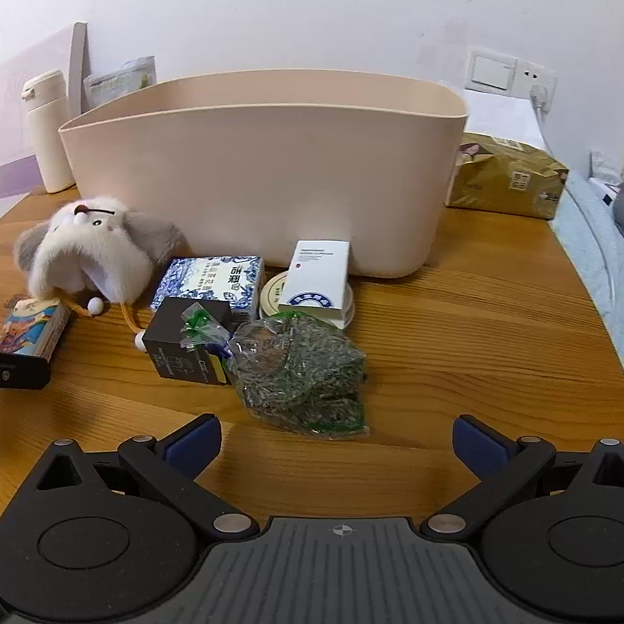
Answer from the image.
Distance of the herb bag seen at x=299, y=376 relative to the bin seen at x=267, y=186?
Approx. 10.8 cm

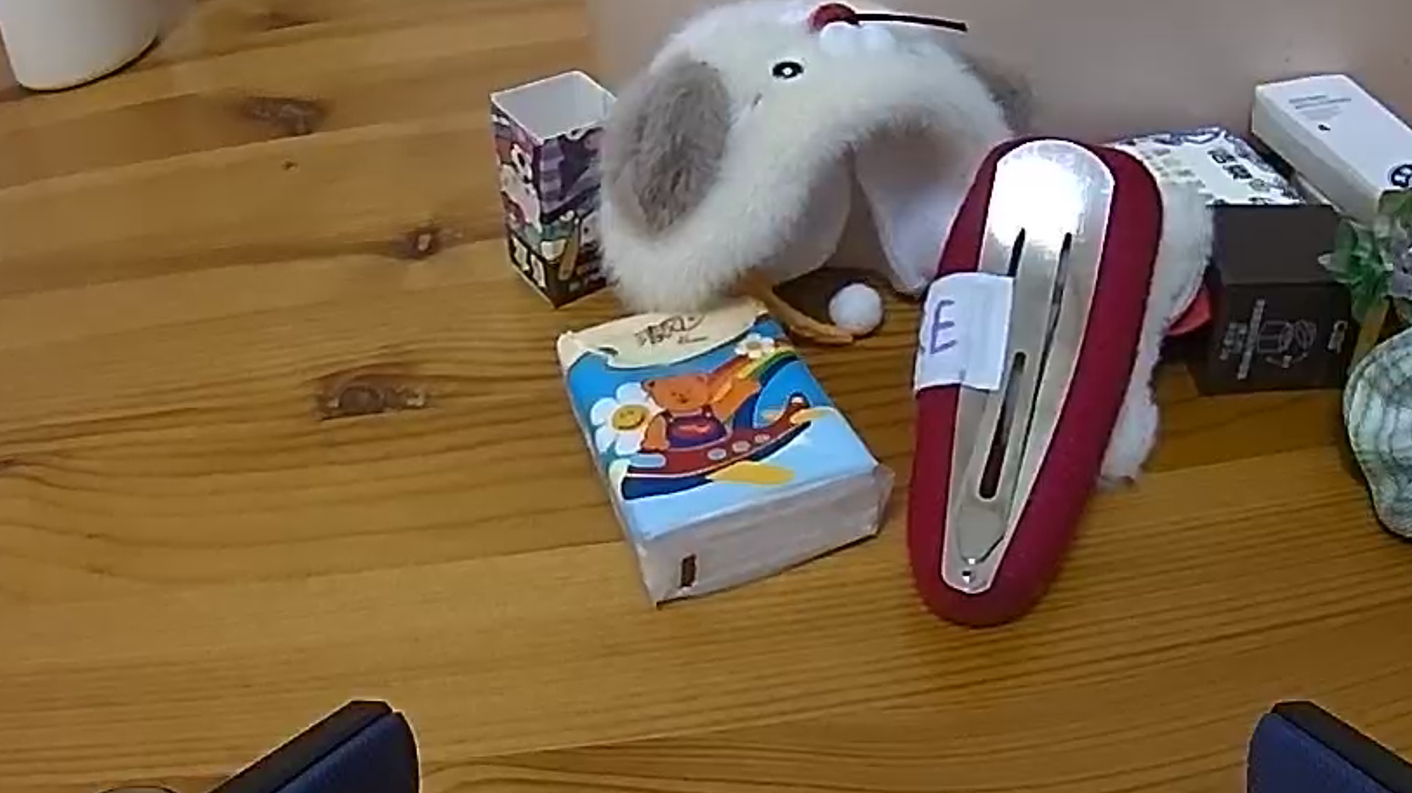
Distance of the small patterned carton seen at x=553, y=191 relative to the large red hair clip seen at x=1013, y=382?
Approx. 11.7 cm

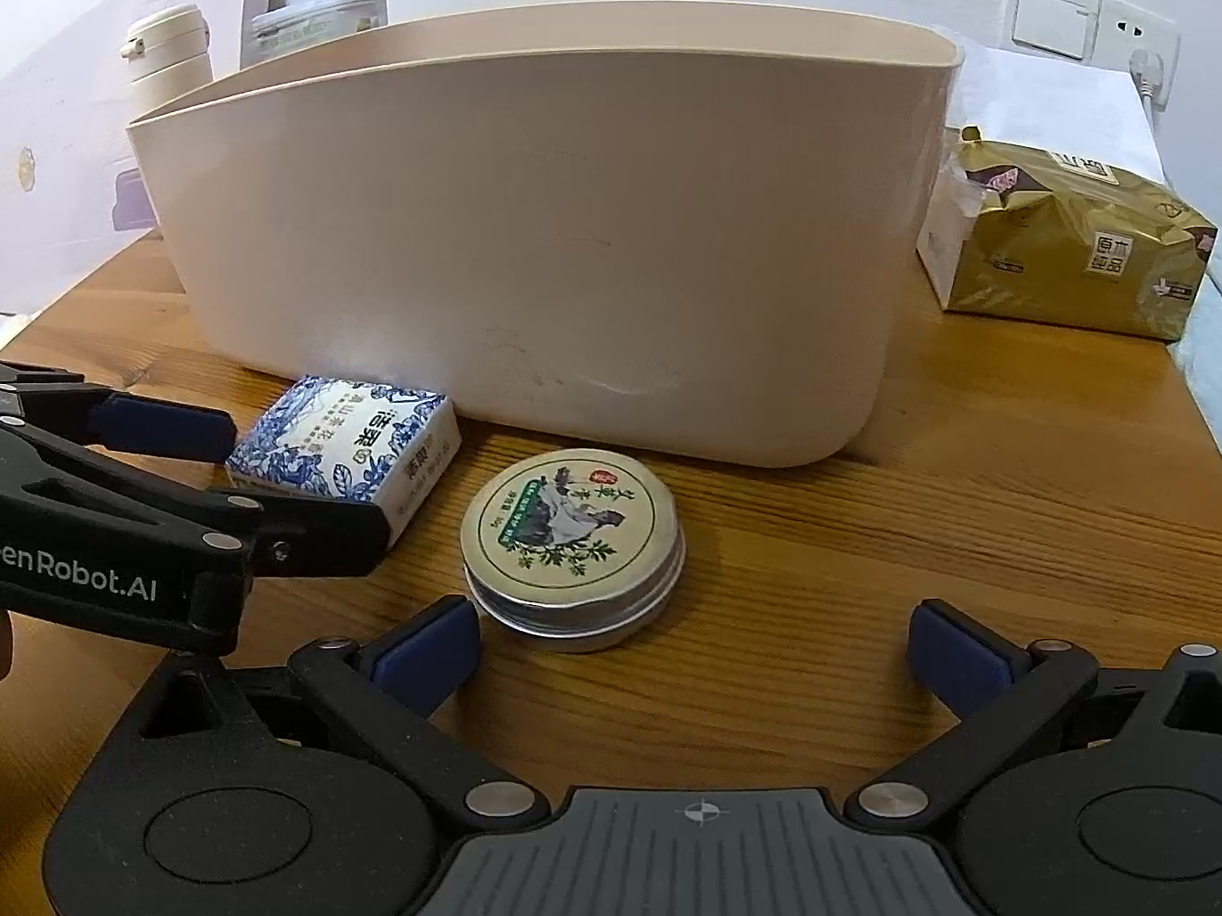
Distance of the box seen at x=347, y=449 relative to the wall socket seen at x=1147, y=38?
Approx. 66.7 cm

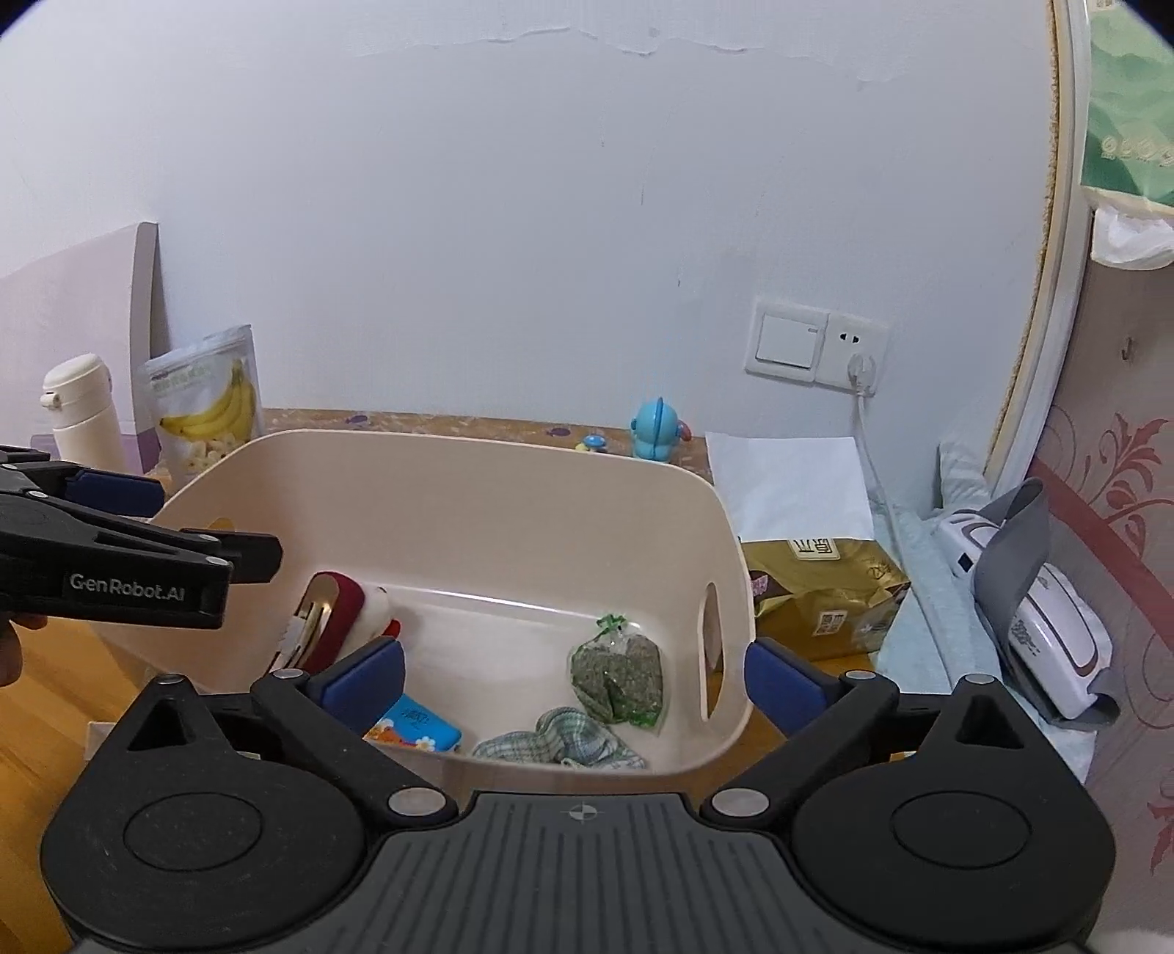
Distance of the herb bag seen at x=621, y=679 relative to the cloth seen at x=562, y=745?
Approx. 5.3 cm

